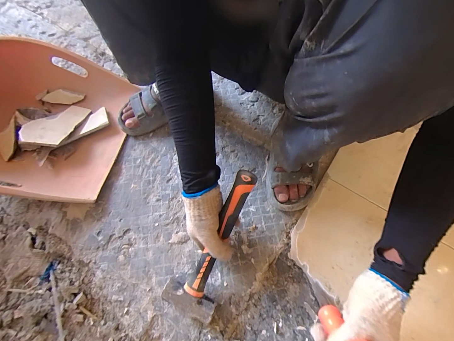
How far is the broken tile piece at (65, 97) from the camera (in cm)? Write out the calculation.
Endpoints: (44, 95), (84, 99)
Physical span ~ 11.6 cm
Span in the image = sqrt((84 - 44)**2 + (99 - 95)**2) = 40 px
Focal length ~ 220 px
Depth = focal length * physical span / span in the image = 220 * 11.6 / 40 = 63.8 cm
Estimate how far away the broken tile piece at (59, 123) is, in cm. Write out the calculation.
Endpoints: (18, 138), (91, 110)
Physical span ~ 20.4 cm
Span in the image = sqrt((91 - 18)**2 + (138 - 110)**2) = 78 px
Depth = focal length * physical span / span in the image = 220 * 20.4 / 78 = 57.5 cm
